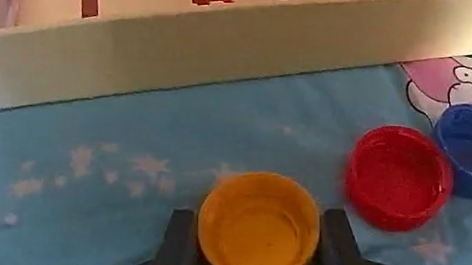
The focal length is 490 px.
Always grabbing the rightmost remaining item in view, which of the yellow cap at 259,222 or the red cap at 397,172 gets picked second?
The yellow cap
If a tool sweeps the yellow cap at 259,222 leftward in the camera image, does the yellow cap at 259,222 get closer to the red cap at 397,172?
No
